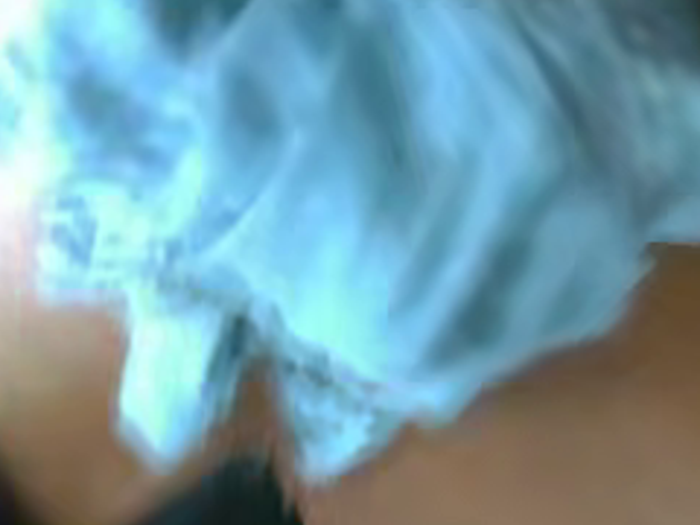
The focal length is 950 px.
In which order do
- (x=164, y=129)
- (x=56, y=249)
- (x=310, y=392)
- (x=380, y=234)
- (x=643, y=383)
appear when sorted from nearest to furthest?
(x=380, y=234) → (x=164, y=129) → (x=643, y=383) → (x=310, y=392) → (x=56, y=249)

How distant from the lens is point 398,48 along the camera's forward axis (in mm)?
235

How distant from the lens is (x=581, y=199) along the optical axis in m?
0.229

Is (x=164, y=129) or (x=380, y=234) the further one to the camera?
(x=164, y=129)

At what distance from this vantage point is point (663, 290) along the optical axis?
288 millimetres

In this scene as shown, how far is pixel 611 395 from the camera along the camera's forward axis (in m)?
0.297

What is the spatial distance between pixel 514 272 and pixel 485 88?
0.045 metres

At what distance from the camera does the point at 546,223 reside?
0.753 ft

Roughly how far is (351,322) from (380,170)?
3.8 centimetres

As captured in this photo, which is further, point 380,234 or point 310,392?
point 310,392

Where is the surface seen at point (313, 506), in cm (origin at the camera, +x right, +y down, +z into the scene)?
(-1.2, 8.8, 34.5)

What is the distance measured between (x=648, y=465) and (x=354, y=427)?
0.338ft

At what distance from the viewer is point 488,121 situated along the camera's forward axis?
0.744 ft

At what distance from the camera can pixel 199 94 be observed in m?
0.244

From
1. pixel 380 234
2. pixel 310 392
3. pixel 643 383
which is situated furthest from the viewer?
pixel 310 392

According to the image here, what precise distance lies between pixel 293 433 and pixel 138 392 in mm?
58

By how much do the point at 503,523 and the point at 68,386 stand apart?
173 mm

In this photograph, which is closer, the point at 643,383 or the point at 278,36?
the point at 278,36

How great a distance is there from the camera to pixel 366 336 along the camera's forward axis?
23.7 centimetres

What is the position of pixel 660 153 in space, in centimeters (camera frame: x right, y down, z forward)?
(8.2, -2.9, 24.2)

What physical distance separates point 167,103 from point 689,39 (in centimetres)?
13.7

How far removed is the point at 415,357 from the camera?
236 mm

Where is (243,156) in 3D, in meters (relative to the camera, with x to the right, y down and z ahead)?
(-0.024, -0.025, 0.240)
